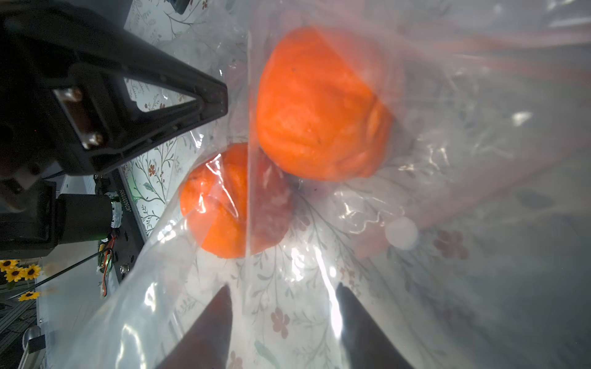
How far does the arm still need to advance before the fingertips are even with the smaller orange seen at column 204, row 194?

5.0 cm

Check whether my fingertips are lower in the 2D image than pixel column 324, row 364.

nope

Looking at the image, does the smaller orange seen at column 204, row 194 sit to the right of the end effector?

nope

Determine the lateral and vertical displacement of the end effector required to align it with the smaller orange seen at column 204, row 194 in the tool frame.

5.3 cm left; 2.3 cm up

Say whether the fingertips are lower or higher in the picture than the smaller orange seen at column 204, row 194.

lower

